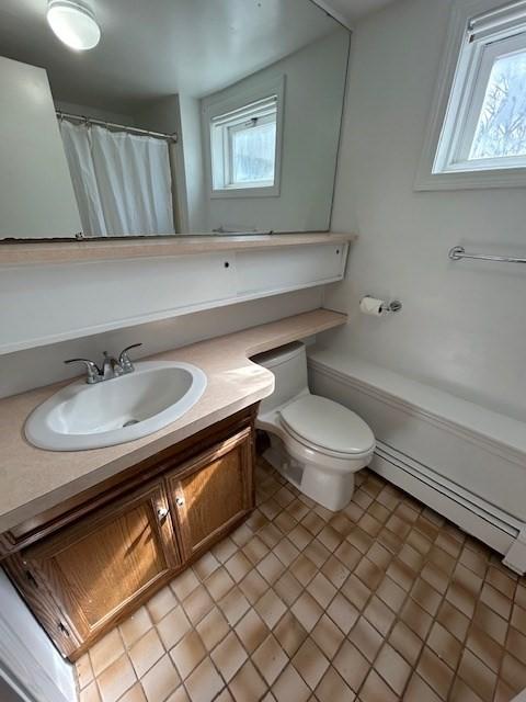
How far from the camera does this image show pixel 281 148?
1.45 meters

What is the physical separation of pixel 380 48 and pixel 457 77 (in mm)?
392

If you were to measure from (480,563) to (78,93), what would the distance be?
2295 mm

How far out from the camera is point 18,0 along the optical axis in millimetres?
714

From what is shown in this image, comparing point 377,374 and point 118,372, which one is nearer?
point 118,372

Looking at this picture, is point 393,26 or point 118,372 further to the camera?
point 393,26

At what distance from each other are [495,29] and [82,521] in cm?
211

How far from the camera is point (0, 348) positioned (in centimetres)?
74

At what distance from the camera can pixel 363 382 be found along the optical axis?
5.16 ft

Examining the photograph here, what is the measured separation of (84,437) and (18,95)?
922 mm

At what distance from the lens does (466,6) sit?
1.05 meters

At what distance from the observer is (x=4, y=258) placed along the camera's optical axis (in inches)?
25.9

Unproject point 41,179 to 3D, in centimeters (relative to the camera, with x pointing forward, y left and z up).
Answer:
(83, 63, 49)

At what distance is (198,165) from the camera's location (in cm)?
117

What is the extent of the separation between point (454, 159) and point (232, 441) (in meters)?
1.52

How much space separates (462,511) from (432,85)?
185cm

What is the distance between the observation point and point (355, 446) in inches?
50.5

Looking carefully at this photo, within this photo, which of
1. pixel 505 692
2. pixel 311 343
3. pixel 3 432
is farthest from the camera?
pixel 311 343

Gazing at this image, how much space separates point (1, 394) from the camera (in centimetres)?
92

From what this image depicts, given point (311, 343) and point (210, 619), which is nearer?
point (210, 619)

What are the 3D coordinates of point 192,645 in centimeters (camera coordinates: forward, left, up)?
(101, 25, -102)

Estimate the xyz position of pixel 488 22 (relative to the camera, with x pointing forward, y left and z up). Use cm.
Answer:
(104, -81, 118)

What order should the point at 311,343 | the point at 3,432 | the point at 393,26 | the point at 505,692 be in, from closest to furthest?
the point at 3,432
the point at 505,692
the point at 393,26
the point at 311,343
